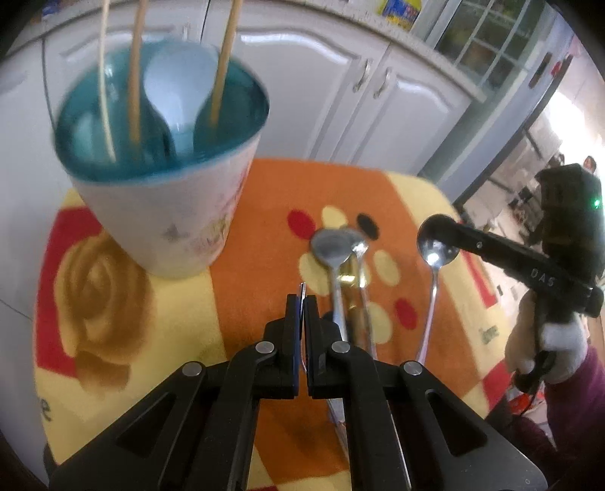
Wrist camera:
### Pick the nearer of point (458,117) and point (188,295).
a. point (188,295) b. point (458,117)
a

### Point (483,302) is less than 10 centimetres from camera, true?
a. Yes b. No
b

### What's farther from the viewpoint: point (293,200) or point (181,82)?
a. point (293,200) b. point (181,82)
a

